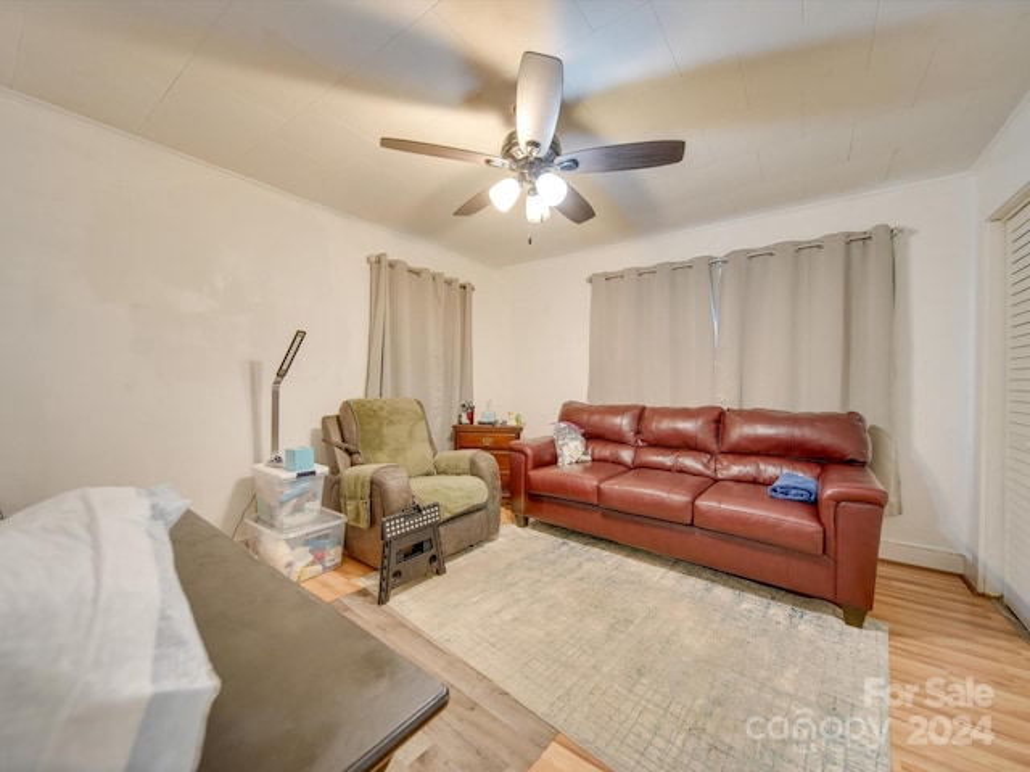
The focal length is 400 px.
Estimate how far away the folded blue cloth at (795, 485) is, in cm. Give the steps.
Opposite edges: (768, 488), (817, 496)
Actual size ~ 29.0 cm
Size in the image = sqrt((817 - 768)**2 + (496 - 488)**2) = 50 px
Distance = focal length * actual size / size in the image = 400 * 29.0 / 50 = 232.0 cm
